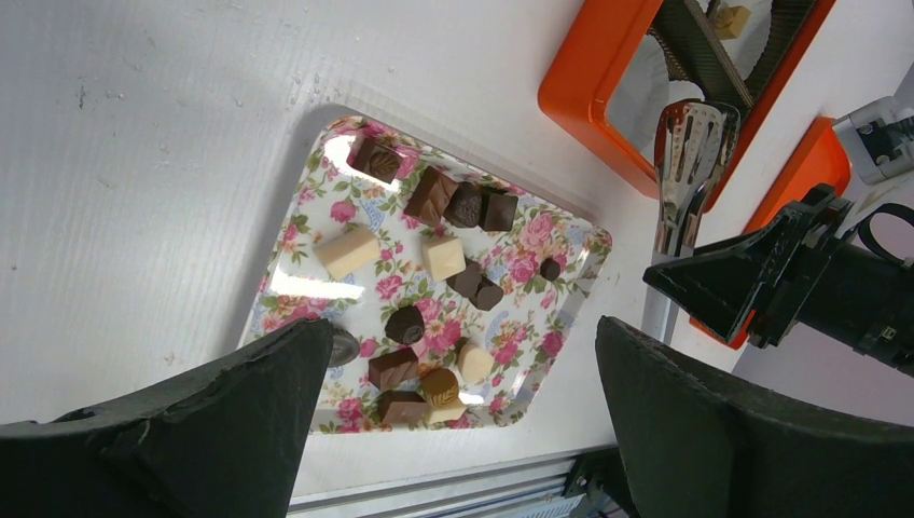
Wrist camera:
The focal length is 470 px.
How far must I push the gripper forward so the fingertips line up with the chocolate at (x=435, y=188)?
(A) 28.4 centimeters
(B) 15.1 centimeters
(B) 15.1 centimeters
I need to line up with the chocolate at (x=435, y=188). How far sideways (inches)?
Left: 0.7 inches.
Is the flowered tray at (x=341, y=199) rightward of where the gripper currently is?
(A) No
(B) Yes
(A) No
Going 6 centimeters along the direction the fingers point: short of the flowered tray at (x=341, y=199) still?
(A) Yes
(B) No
(A) Yes
